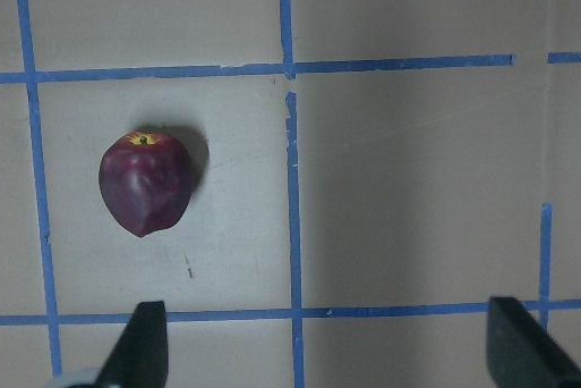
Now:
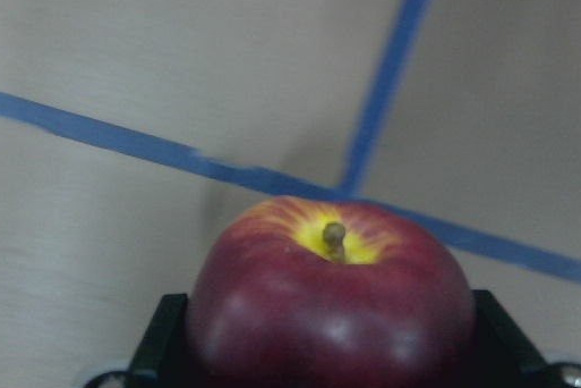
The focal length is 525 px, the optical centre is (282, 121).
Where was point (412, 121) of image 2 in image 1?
[306, 23]
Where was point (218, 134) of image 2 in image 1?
[226, 57]
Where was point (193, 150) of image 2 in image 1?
[218, 67]
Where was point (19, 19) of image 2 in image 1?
[134, 37]
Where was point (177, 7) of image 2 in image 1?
[192, 10]
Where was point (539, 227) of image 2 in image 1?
[381, 51]
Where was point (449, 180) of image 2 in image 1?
[332, 44]
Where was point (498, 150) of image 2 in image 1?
[349, 23]
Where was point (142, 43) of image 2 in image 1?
[183, 30]
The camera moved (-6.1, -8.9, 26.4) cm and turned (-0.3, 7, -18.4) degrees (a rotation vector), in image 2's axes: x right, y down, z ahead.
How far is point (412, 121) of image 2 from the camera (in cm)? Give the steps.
Match in image 1: (306, 23)
Lens distortion: small
With the camera's turn undone = (306, 23) rotated by (0.3, -7, 18.4) degrees = (273, 23)
Parallax in x = 273 - 412 = -139 px
Pixels from centre = 273 - 282 = -9 px
Depth = (focal length * move right - pixels from centre * move ahead) / parallax = (525 * (-6.1) - (-9) * 26.4) / (-139) = (-3202.5 - (-237.6)) / (-139) = -2964.9 / (-139) = 21.3 cm
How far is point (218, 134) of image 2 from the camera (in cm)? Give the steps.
Match in image 1: (226, 57)
Lens distortion: small
With the camera's turn undone = (226, 57) rotated by (0.3, -7, 18.4) degrees = (185, 28)
Parallax in y = 28 - 134 = -106 px
Pixels from centre = 28 - 121 = -93 px
Depth = (focal length * move down - pixels from centre * move ahead) / parallax = (525 * (-8.9) - (-93) * 26.4) / (-106) = (-4672.5 - (-2455.2)) / (-106) = -2217.3 / (-106) = 20.9 cm
